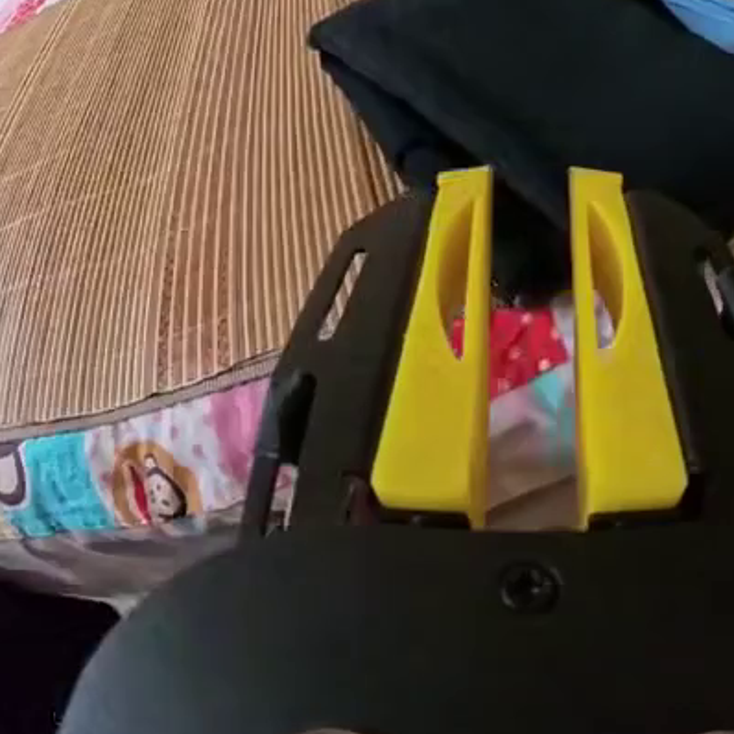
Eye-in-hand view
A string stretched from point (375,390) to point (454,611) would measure 35 mm.
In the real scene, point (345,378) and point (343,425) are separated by 8 mm, point to point.
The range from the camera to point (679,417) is 64 mm.
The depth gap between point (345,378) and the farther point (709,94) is 101 mm.
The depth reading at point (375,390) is 79 mm.
